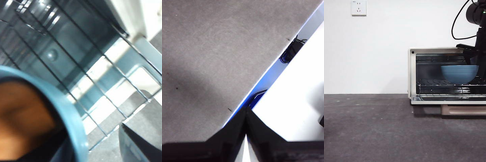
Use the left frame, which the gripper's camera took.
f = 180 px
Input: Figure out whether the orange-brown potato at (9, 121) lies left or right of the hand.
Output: left
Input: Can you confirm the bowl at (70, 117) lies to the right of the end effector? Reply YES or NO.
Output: NO.
